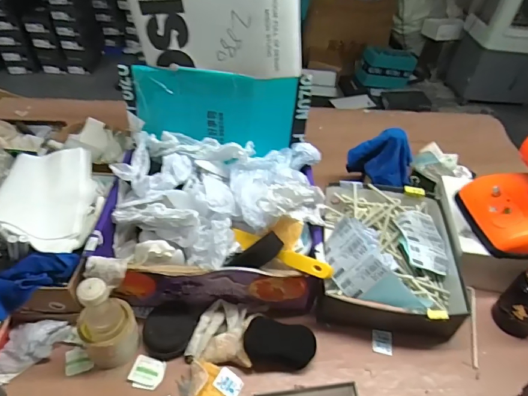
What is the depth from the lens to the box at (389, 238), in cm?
82.0
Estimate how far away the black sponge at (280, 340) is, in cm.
69.3
